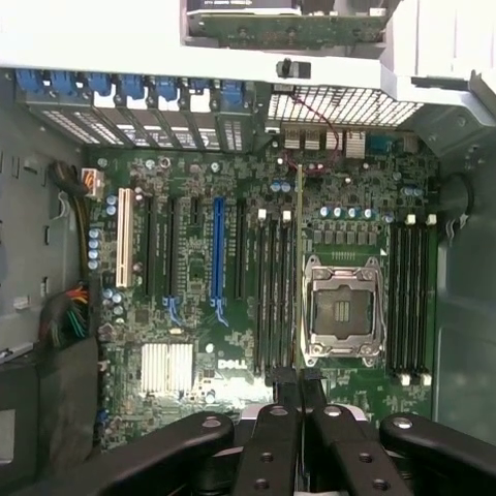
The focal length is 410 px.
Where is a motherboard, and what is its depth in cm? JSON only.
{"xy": [196, 247], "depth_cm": 37.1}
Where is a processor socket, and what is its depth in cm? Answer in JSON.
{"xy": [341, 322], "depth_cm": 37.9}
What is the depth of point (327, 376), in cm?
38.1
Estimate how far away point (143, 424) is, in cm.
36.6
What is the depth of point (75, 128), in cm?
30.8
